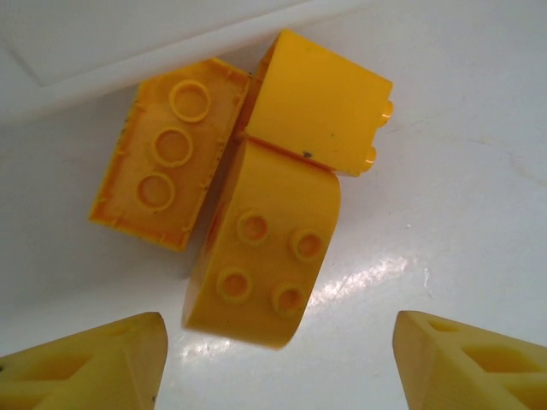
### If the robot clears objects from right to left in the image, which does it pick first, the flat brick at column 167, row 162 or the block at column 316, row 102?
the block

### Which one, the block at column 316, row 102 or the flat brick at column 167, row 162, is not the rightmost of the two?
the flat brick

